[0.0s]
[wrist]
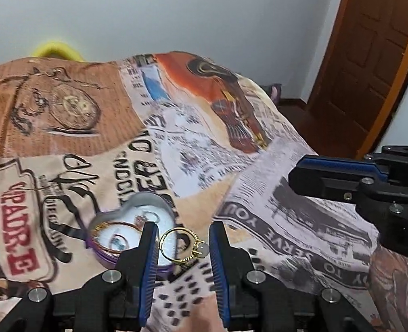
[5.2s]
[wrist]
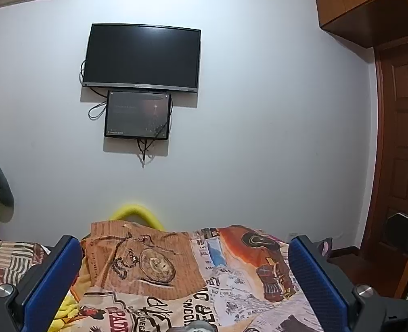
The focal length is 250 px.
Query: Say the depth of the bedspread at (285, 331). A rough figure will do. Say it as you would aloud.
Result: forty-one centimetres
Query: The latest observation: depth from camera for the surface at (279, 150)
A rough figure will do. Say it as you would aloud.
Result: one hundred seventy-five centimetres
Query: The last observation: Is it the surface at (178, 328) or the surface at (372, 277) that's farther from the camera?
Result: the surface at (372, 277)
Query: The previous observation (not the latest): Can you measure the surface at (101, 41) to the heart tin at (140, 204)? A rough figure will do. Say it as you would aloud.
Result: one hundred twenty-one centimetres
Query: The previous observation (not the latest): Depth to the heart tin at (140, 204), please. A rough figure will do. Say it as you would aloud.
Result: twenty-eight centimetres
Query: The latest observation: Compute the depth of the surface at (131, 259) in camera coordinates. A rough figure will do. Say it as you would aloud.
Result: seventy centimetres
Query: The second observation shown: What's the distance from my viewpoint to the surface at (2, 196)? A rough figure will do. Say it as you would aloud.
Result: one hundred twenty-three centimetres
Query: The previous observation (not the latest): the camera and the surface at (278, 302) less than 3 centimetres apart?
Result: no
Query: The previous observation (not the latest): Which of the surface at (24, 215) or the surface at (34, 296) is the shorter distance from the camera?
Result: the surface at (34, 296)
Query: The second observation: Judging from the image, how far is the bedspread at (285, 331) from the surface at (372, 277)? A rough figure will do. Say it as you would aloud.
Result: one hundred eighty-five centimetres
